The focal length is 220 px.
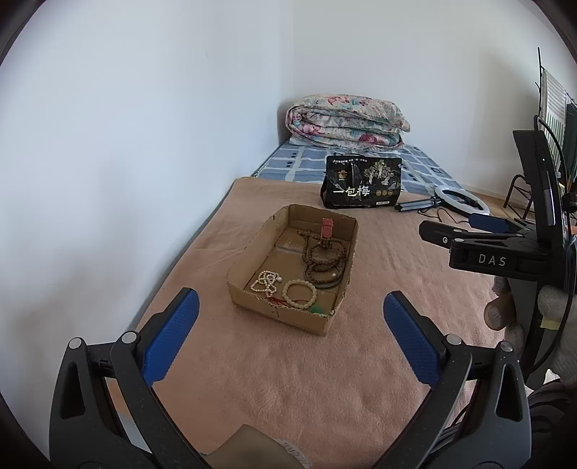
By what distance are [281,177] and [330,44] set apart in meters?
1.303

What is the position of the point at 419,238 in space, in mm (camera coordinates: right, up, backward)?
(335, -30, -502)

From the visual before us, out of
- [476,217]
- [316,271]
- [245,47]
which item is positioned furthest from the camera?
[245,47]

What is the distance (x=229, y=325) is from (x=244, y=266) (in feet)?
0.343

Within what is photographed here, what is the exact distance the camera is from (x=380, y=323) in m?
0.317

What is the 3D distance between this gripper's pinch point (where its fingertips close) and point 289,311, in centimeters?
17.0

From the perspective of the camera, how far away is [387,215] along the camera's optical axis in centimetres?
58.9

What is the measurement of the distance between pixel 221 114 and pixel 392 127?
0.998 metres

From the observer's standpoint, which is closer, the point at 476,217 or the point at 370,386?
the point at 476,217

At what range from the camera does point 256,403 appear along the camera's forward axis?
218mm

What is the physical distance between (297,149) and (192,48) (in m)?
0.891

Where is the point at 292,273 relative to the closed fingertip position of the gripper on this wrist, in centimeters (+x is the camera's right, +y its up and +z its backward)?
(0.6, -5.2, -27.9)

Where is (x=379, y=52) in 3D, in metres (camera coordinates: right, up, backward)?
(0.689, 1.331, -1.200)

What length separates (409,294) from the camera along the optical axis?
1.178ft

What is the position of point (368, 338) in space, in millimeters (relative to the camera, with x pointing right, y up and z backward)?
(121, -171, -295)

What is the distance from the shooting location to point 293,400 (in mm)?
222

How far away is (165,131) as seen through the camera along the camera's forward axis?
35.8 cm

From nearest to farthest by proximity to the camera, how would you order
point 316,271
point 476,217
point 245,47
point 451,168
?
point 476,217 → point 316,271 → point 245,47 → point 451,168

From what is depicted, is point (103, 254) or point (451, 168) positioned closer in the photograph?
point (103, 254)

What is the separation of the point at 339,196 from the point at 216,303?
42.2cm

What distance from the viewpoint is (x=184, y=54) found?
0.332 m

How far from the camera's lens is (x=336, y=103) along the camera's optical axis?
1.093 m

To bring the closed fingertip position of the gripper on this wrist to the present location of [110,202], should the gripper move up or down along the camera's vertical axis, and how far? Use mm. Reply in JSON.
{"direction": "up", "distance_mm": 72}

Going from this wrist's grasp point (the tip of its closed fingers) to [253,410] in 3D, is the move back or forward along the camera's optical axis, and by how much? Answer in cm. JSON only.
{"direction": "forward", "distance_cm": 7.7}

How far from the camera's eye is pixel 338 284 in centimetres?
38.9

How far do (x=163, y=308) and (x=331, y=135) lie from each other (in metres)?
1.198

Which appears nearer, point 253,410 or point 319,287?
point 253,410
